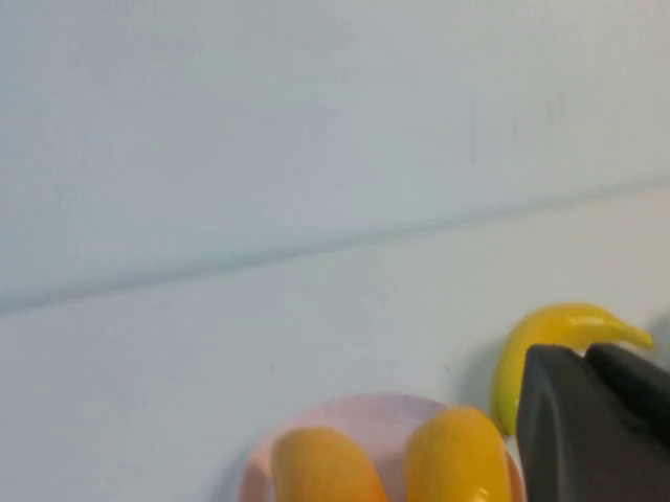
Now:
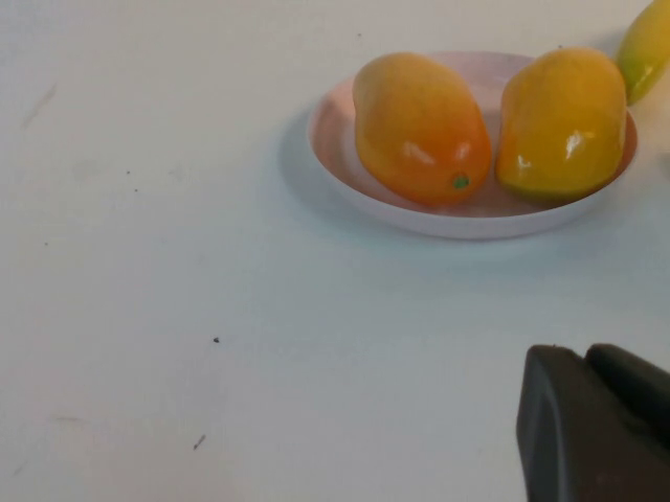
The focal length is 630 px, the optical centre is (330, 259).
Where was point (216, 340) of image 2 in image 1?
out of view
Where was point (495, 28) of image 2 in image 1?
[391, 354]
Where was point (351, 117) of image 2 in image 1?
[272, 485]
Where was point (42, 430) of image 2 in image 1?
out of view
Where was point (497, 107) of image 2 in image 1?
[400, 452]
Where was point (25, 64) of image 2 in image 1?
out of view
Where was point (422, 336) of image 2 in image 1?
out of view
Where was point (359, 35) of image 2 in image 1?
[274, 371]
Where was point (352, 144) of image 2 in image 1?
out of view
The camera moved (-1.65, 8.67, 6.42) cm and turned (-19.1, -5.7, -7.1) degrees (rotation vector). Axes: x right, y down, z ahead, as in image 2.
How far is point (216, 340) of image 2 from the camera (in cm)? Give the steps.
Same point in image 1: out of view, so can't triangulate
Depth by eye ≈ 28.7 cm
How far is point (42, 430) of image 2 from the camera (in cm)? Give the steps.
Same point in image 1: out of view, so can't triangulate
Depth by eye ≈ 25.9 cm
